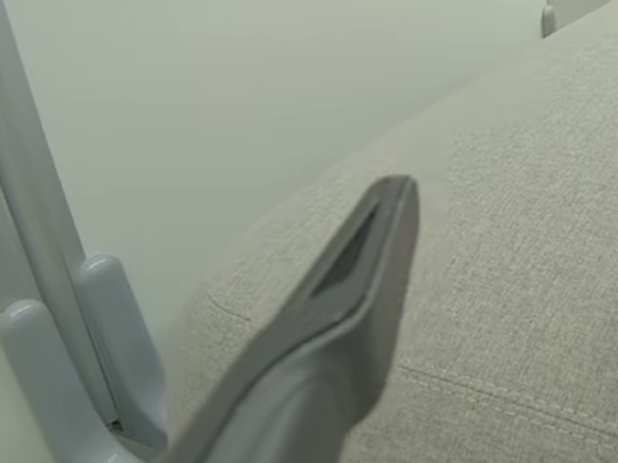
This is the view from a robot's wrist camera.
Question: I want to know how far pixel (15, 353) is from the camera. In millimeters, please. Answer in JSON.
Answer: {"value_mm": 667}

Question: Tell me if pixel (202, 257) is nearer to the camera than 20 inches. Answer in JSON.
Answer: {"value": false}

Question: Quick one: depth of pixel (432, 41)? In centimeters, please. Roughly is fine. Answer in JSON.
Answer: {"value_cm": 102}

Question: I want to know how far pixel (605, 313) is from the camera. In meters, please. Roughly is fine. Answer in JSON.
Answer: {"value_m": 0.32}

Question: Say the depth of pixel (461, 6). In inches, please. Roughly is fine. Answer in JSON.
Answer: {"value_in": 42}

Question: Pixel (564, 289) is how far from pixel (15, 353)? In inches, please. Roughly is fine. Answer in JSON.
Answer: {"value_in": 19}

